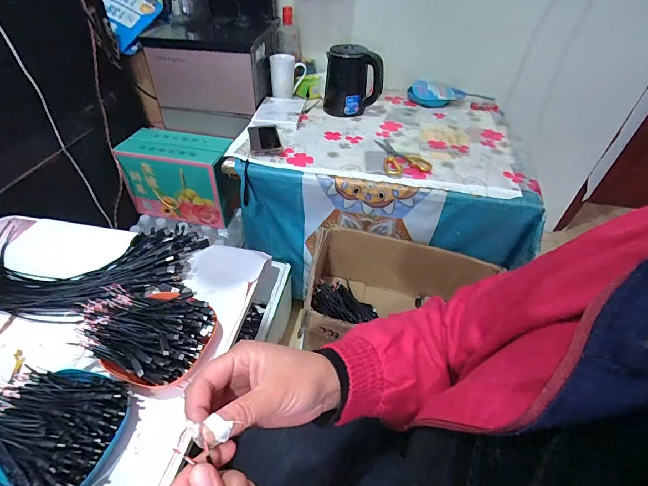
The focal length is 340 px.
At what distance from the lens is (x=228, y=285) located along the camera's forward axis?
0.569 meters

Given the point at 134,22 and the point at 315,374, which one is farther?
the point at 134,22

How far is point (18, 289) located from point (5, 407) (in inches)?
8.99

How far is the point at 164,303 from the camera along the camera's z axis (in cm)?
46.6

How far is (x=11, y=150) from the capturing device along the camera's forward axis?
0.706 m

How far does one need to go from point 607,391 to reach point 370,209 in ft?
2.141

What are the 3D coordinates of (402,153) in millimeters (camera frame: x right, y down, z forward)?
(196, -226, 888)

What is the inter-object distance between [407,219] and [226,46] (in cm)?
63.2

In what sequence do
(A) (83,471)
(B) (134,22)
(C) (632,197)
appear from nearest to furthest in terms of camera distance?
(A) (83,471)
(B) (134,22)
(C) (632,197)

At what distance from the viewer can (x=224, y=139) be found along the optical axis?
104.4cm

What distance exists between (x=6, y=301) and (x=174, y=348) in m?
0.320

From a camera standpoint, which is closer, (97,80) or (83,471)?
(83,471)

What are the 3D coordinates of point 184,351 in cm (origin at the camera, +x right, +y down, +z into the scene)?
(-17.7, 13.7, 42.1)

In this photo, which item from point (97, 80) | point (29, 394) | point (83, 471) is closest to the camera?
point (83, 471)

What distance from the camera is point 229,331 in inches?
19.57

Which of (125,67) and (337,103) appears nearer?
(125,67)

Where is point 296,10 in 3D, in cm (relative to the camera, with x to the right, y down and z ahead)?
(-9.6, -77.3, 115.5)

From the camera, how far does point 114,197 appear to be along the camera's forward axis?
991 mm

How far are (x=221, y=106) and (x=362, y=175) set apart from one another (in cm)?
52.7

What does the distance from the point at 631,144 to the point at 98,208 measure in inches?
76.42

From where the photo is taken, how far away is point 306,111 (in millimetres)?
1045

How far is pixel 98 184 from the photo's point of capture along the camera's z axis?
926 mm

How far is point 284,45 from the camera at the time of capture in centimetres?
111.6
